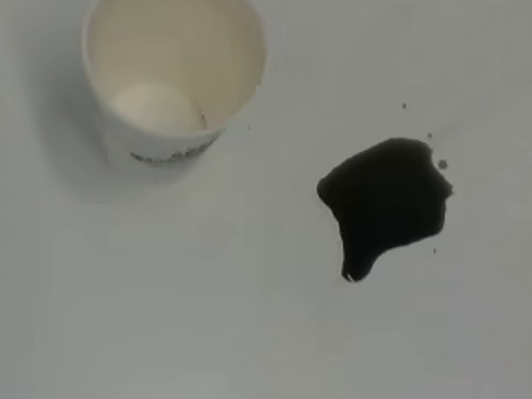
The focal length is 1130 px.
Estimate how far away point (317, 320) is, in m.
0.635
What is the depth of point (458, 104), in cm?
66.8
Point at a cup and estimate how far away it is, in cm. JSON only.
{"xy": [173, 60], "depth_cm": 63.0}
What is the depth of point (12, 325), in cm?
61.9
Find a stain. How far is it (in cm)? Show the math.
Location: (386, 203)
Endpoints: (339, 227), (440, 171)
Size in the image = √((440 - 339)² + (227 - 171)²) = 115 px
Real size ≈ 6.9 cm
Depth = focal length × real size / size in the image = 1130 × 6.9 / 115 = 67.8 cm
